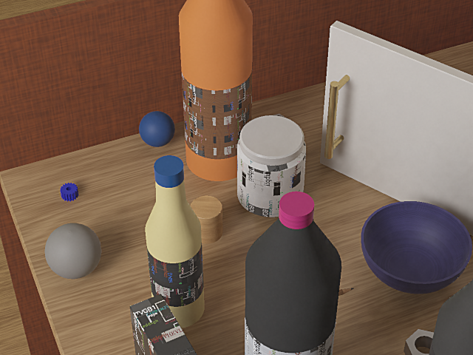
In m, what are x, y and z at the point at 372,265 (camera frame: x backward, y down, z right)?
(-1.146, 0.101, 0.156)

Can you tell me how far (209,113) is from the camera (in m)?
1.232

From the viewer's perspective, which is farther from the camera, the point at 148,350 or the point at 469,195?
the point at 469,195

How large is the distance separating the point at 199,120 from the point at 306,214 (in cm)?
42.9

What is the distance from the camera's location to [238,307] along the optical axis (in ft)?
3.823

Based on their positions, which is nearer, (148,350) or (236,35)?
(148,350)

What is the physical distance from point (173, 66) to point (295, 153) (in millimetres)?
352

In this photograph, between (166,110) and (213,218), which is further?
(166,110)

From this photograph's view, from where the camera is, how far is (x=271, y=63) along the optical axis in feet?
5.108

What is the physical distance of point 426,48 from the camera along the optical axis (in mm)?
1674

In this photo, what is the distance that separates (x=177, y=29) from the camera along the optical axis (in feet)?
4.717

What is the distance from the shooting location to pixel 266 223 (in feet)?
4.132

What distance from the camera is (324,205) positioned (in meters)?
1.282

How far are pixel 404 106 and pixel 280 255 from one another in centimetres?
38.3

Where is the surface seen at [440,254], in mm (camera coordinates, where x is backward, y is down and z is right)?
(-1209, 93, 248)

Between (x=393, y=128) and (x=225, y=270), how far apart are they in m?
0.268

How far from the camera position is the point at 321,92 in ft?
4.736
